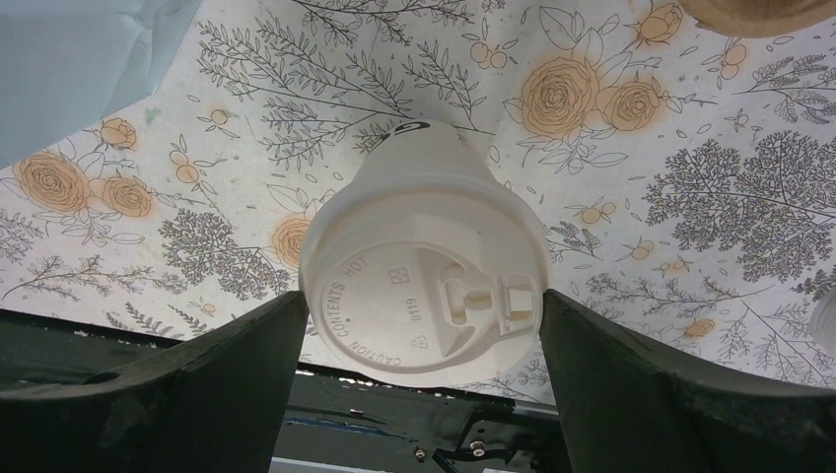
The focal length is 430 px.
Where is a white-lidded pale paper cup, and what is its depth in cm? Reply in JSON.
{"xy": [425, 271], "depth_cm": 12.7}
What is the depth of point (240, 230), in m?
0.27
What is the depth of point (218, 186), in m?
0.25
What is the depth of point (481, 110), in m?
0.23
